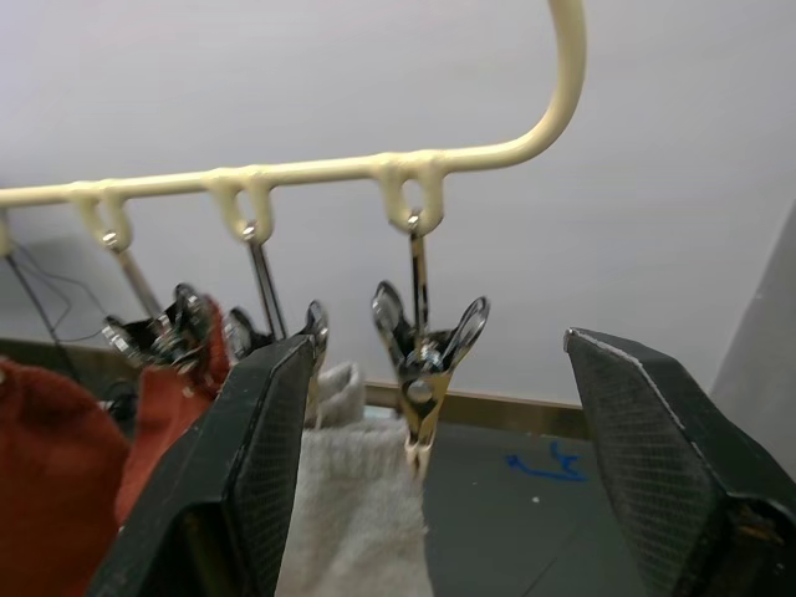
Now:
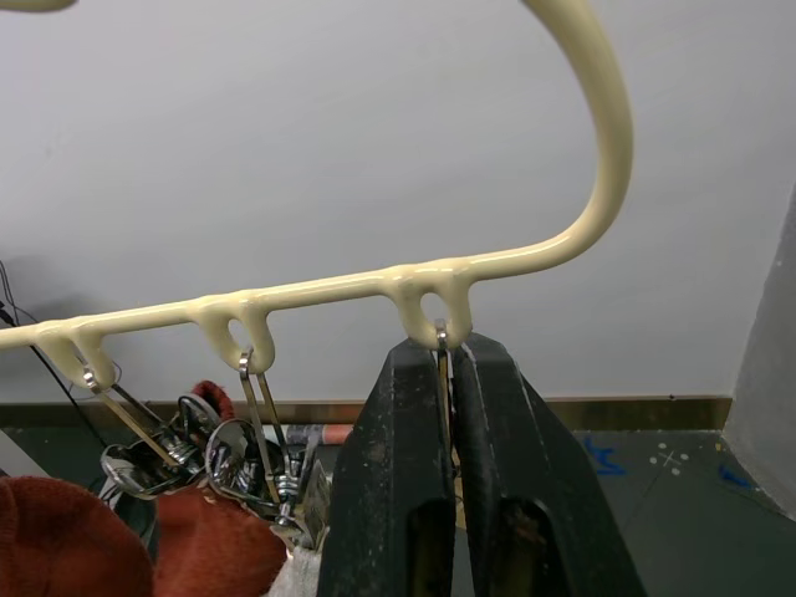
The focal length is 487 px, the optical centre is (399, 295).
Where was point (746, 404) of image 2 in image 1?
hidden
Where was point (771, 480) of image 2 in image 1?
hidden
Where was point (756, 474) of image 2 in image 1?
hidden
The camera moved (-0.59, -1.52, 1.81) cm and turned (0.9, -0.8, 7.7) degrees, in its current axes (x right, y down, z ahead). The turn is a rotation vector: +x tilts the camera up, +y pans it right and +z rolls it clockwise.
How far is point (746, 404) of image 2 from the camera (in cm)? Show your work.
Same point in image 1: hidden, so can't triangulate
Estimated depth ≈ 90.3 cm
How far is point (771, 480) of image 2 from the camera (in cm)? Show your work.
Same point in image 1: hidden, so can't triangulate
Estimated depth ≈ 86.8 cm
